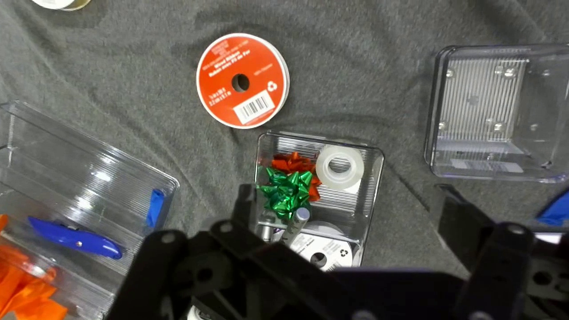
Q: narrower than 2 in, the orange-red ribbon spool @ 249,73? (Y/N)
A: N.
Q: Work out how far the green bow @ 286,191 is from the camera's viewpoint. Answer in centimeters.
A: 35.8 cm.
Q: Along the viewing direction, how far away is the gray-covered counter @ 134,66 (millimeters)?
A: 394 mm.
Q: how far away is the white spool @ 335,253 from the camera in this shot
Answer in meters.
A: 0.380 m.
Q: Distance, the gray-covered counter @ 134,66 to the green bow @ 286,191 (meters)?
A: 0.239 m.
